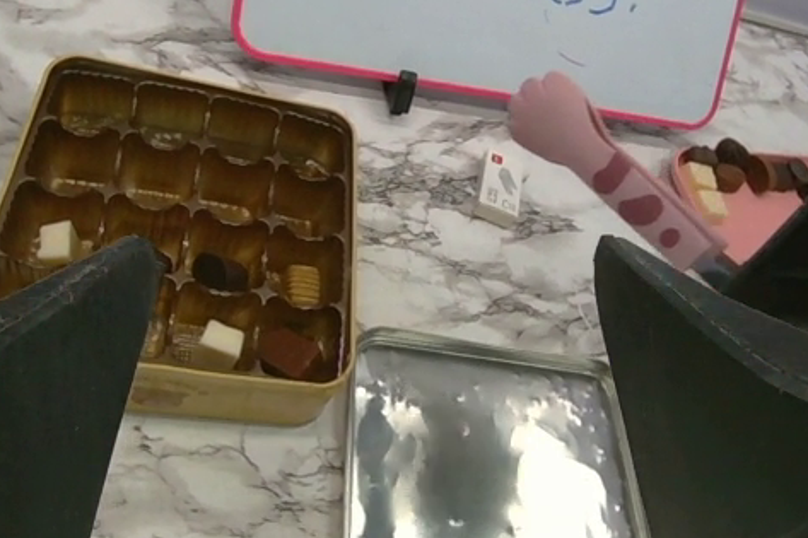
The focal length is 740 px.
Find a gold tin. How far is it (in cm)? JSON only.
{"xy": [207, 168], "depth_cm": 42.9}
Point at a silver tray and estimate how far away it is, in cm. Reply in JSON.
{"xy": [489, 465], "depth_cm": 42.0}
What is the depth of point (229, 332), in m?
0.371
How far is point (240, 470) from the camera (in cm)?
37.3
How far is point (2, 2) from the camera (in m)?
0.495
